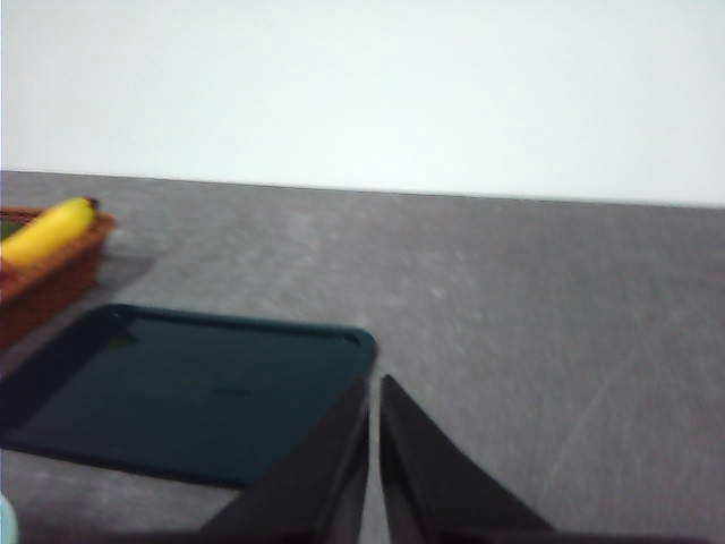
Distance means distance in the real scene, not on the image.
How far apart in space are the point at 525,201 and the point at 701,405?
0.381 metres

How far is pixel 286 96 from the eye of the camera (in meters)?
0.696

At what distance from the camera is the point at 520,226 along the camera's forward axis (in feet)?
2.027

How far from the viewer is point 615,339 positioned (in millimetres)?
422

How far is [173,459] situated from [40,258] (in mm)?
264

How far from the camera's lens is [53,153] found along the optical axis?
81.6 cm

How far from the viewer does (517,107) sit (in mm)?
643

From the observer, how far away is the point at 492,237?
59.5 centimetres

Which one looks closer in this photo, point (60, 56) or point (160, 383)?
point (160, 383)

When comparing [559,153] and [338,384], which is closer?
[338,384]

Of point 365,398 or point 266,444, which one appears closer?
point 365,398

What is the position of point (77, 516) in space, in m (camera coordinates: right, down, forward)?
(-0.167, 0.140, 0.292)

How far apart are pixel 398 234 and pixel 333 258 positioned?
0.310 ft

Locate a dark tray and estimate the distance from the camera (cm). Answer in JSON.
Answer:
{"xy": [171, 391], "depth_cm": 37.7}

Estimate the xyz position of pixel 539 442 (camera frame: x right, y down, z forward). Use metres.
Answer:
(0.108, 0.111, 0.330)

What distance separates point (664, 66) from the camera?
1.936 ft

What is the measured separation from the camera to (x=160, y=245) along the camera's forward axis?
59.6 cm

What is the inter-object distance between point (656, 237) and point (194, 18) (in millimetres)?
634
